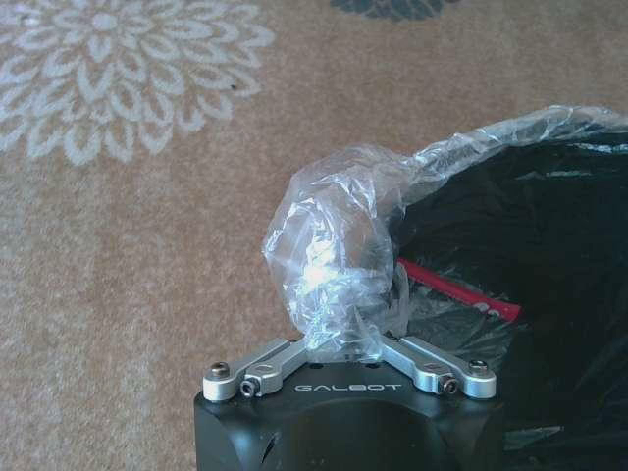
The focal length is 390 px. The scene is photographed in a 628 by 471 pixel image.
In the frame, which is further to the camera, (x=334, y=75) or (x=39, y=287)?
(x=334, y=75)

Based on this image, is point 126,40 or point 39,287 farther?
point 126,40

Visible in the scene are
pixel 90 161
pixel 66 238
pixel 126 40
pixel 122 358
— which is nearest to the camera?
pixel 122 358

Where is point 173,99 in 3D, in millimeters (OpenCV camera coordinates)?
(-185, -185, 503)

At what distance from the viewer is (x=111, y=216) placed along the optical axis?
436 millimetres

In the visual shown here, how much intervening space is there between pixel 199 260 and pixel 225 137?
16.6 centimetres

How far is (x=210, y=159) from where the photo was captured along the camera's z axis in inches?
18.98

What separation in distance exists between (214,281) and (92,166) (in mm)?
201

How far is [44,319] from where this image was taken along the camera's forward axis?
0.389 metres

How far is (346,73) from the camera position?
568 millimetres

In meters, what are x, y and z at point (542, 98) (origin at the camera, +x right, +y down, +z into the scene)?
(0.367, -0.230, 0.619)

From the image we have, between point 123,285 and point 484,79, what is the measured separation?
59.8 cm

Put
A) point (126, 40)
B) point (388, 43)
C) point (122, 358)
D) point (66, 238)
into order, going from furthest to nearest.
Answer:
point (388, 43), point (126, 40), point (66, 238), point (122, 358)

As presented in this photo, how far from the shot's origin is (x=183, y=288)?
0.423m

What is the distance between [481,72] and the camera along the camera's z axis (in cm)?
61.6

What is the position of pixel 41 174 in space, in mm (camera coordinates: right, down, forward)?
(-313, -76, 439)

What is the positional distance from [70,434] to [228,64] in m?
0.476

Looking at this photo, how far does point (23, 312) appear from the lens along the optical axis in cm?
38.8

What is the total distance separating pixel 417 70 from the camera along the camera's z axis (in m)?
0.594

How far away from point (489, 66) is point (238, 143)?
432mm

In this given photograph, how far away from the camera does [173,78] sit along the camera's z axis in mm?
513

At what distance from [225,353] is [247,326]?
0.037 metres
